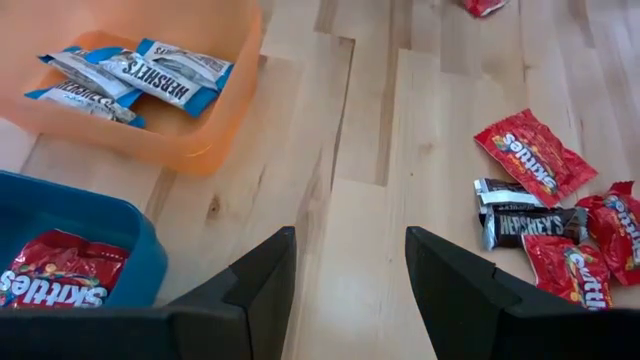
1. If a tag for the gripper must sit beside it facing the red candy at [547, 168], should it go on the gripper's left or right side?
right
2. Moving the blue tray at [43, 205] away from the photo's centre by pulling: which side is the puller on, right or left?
left
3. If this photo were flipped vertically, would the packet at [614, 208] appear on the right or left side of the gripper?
right
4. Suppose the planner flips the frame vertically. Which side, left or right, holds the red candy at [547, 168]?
right
